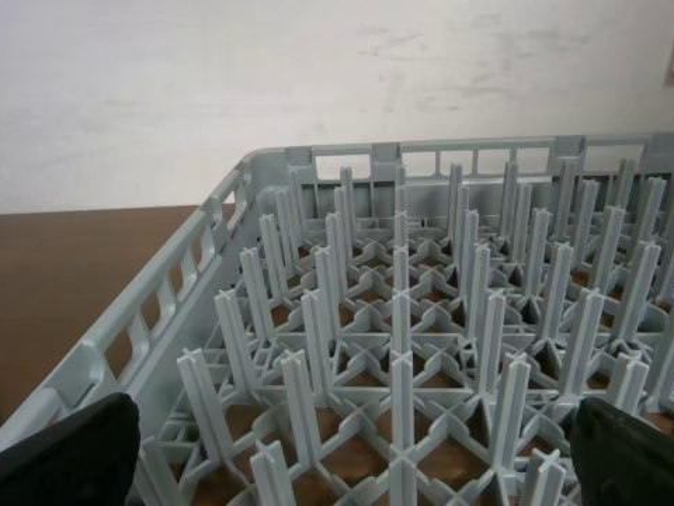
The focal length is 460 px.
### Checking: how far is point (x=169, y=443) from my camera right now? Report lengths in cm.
Approx. 27.9 centimetres

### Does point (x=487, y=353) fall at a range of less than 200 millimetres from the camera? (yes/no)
No

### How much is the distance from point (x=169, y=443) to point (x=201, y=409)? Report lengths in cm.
Approx. 4.3 centimetres

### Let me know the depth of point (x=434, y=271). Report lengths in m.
Approx. 0.424 metres

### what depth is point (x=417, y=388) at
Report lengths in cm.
Approx. 30.1 centimetres

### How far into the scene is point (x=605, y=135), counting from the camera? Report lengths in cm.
Approx. 45.7 centimetres

